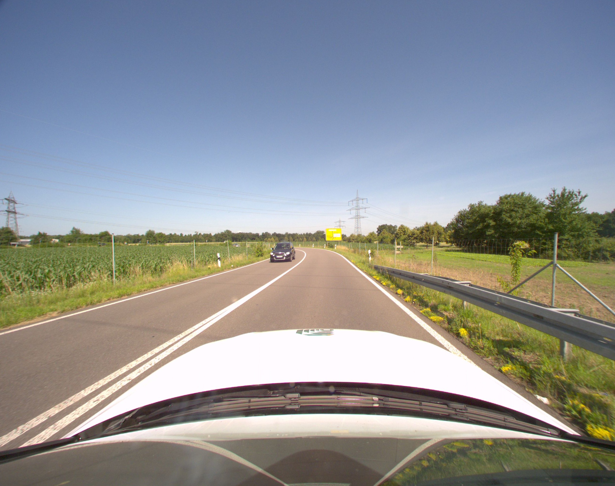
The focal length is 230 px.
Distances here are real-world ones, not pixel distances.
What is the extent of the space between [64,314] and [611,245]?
40605mm

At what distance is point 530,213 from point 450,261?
16087mm

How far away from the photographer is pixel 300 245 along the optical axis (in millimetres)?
70448

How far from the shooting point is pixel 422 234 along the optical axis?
63982mm

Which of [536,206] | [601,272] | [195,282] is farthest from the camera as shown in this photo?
[536,206]

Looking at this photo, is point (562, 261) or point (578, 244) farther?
point (578, 244)

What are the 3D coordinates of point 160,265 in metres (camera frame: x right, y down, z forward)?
(-9.70, 1.48, 14.76)

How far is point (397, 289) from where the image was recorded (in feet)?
23.1

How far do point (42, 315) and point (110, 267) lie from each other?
829 cm

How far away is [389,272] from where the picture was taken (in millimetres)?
9137

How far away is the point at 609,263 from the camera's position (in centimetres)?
2267

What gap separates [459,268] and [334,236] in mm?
30617

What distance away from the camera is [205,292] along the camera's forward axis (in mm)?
7330

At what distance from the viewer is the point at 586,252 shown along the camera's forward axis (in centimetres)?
2536

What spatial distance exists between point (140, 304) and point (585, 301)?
15955 millimetres

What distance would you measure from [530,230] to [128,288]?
1849 inches

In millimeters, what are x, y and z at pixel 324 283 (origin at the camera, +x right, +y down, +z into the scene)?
(456, 1499, 8431)

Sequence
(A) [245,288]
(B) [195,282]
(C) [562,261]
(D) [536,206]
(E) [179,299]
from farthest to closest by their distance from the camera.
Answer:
(D) [536,206], (C) [562,261], (B) [195,282], (A) [245,288], (E) [179,299]

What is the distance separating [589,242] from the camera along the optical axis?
25815 mm

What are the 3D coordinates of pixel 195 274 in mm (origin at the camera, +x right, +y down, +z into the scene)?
(-5793, 1605, 11416)

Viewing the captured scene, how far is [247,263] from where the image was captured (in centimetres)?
1818

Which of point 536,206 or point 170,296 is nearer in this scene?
point 170,296

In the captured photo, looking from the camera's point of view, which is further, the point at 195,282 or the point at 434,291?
the point at 195,282
